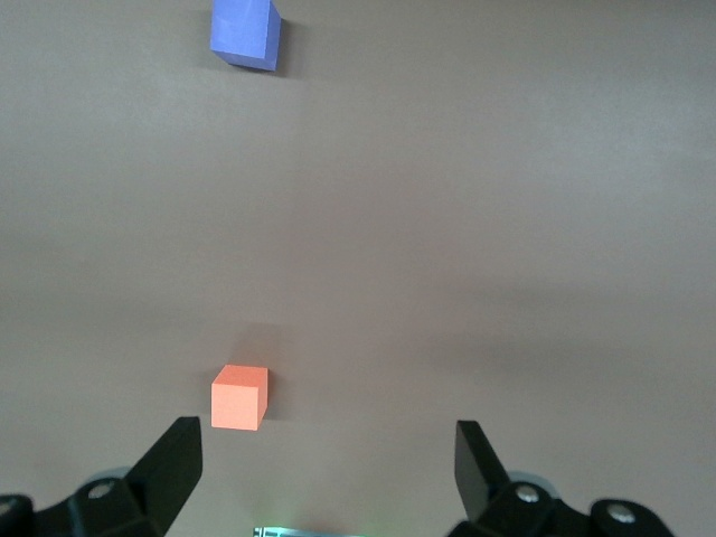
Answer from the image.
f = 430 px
For the gripper to line itself up with the purple block at (245, 35), does it need to move left or right?

left

In this photo, is the orange block at (241, 397) on the left or the right side of the gripper?

left

In the picture, does the path from the purple block at (245, 35) to the orange block at (241, 397) go down or up?

down

